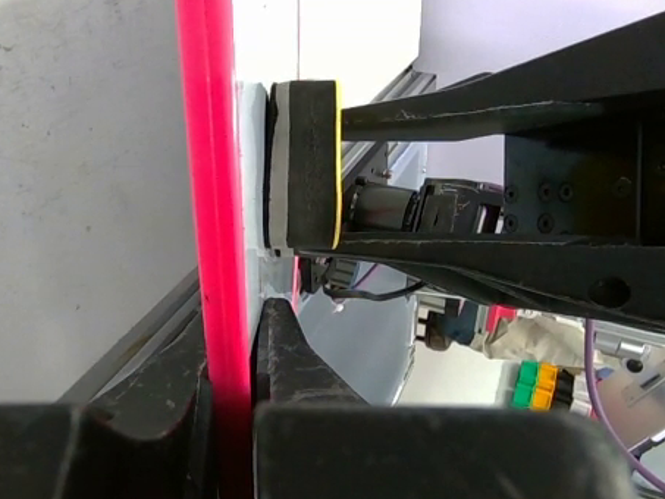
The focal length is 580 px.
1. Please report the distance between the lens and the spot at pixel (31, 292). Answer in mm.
233
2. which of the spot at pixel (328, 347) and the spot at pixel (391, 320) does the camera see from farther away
spot at pixel (391, 320)
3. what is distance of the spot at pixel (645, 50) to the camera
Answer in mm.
138
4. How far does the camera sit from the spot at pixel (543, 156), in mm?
190
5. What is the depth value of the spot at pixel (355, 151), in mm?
568
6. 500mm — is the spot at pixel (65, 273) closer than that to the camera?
Yes.
